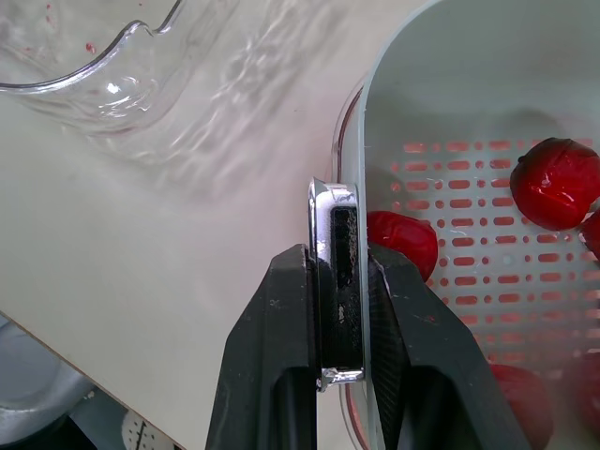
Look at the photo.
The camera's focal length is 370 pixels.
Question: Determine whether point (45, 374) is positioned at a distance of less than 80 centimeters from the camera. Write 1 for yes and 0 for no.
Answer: 1

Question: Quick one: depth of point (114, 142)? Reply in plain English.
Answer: The depth of point (114, 142) is 18.5 centimeters.

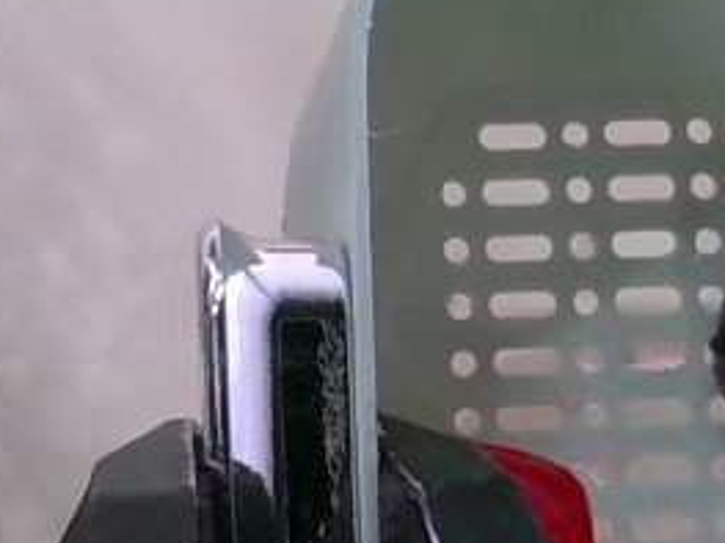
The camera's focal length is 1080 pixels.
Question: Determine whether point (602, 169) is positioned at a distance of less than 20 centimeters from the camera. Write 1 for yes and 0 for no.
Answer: 1

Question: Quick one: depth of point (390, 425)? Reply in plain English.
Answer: The depth of point (390, 425) is 8.4 centimeters.

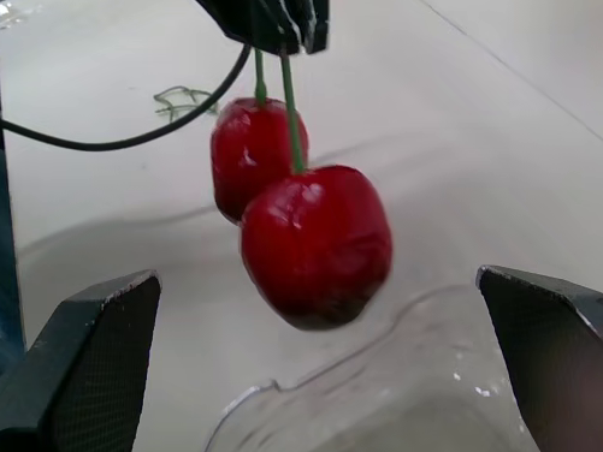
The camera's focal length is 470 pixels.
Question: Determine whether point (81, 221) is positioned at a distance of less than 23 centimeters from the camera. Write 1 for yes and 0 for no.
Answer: 0

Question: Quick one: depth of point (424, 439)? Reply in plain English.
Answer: The depth of point (424, 439) is 21.3 centimeters.

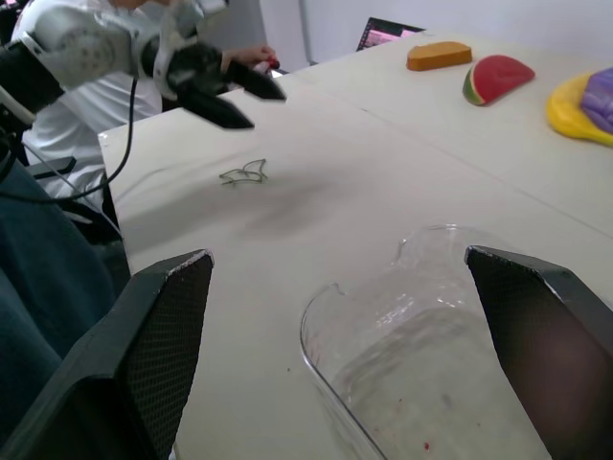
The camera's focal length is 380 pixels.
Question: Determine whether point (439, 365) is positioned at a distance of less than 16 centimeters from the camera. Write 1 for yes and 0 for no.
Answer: 0

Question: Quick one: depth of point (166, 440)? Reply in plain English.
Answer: The depth of point (166, 440) is 6.7 centimeters.

